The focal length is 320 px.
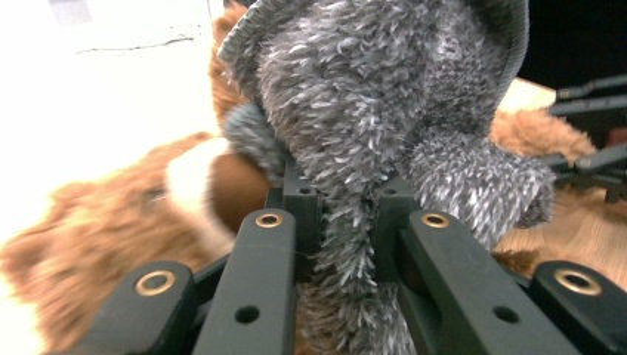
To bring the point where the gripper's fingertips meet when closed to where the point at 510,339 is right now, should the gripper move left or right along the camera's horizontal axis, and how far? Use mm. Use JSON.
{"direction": "right", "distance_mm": 24}

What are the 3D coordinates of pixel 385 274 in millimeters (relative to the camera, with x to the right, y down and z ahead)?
(20, 26, 88)

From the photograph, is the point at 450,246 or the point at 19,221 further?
the point at 19,221

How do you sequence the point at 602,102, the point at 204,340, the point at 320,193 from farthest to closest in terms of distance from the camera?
1. the point at 602,102
2. the point at 320,193
3. the point at 204,340

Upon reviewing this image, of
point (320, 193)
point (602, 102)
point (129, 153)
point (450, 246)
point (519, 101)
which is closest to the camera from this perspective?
point (450, 246)

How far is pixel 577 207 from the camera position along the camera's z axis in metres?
0.261

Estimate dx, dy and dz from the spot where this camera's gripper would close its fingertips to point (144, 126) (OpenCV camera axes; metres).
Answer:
(-0.173, -0.046, 0.210)

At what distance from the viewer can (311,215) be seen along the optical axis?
0.282 feet

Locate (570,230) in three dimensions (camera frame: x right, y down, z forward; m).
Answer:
(0.197, 0.040, 0.245)

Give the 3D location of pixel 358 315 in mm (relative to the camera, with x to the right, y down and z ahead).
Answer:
(12, 38, 88)

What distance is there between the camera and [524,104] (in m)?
0.388

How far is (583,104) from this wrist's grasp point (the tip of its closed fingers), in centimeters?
22.8

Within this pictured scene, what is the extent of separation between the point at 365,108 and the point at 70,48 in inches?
80.24

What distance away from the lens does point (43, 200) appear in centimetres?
24.0

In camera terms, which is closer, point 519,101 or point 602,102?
point 602,102

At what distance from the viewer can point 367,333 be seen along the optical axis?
88mm

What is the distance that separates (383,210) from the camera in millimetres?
84

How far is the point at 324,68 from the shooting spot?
0.294ft

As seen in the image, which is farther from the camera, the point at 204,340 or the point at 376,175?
the point at 376,175

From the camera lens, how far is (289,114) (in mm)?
91

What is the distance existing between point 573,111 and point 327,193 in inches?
9.35

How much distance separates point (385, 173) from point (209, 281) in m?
0.053

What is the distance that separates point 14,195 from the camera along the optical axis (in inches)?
9.54

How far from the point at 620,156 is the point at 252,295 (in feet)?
0.816

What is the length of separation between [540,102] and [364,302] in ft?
1.397

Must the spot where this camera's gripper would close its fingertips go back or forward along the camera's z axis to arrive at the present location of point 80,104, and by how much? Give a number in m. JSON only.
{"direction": "forward", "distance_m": 0.234}

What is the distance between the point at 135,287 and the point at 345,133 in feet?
0.199
